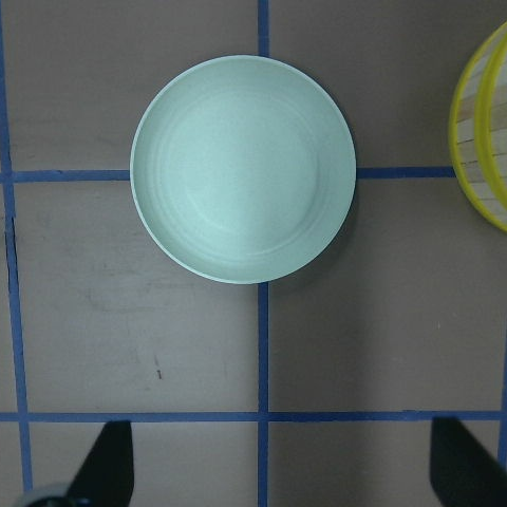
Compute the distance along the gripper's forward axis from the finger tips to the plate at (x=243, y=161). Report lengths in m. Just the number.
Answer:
0.306
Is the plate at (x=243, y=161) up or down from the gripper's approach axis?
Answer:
up
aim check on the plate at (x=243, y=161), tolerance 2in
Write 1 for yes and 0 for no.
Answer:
0
